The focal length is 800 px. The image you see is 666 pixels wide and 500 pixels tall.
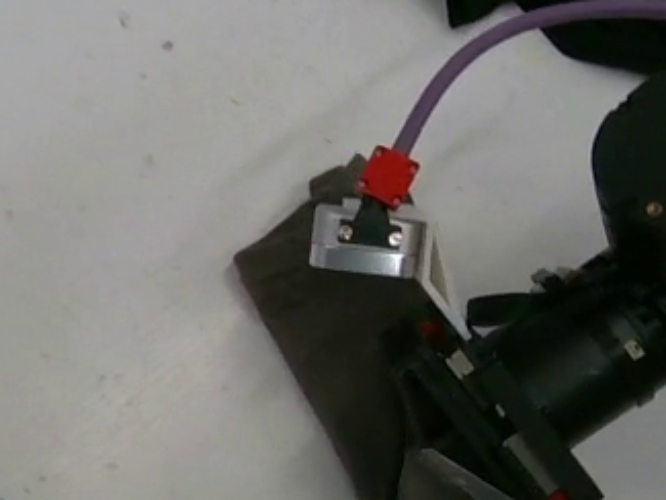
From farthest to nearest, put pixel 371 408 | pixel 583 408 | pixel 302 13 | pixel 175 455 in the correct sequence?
pixel 302 13, pixel 371 408, pixel 175 455, pixel 583 408

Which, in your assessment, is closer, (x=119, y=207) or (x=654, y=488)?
(x=119, y=207)

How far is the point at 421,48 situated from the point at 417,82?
0.080 feet

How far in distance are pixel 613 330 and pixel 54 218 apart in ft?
0.811

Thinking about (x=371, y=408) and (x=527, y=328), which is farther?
(x=371, y=408)

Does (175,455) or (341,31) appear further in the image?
(341,31)

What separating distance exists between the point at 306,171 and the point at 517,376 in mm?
169

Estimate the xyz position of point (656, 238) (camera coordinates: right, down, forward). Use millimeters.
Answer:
(100, -3, 265)

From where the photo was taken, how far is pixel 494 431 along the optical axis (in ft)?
0.993

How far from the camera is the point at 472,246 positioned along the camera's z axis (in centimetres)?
43.9

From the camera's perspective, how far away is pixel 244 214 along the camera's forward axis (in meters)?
0.403

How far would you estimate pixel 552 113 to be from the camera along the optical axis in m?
0.493

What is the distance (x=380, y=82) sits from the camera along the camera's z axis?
462 millimetres

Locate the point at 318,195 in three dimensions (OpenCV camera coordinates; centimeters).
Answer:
(-0.8, -2.7, 41.5)

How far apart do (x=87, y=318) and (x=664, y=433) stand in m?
0.302

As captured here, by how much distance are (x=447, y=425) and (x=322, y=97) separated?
0.207 meters

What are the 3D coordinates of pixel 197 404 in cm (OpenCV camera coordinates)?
(-6.2, 7.1, 35.9)

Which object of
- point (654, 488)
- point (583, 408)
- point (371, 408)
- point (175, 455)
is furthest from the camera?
point (654, 488)

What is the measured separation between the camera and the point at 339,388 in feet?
1.237

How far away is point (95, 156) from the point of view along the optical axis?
0.389 meters

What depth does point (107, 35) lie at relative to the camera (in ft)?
1.374

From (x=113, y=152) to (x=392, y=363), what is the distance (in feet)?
0.577

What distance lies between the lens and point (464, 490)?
0.394ft
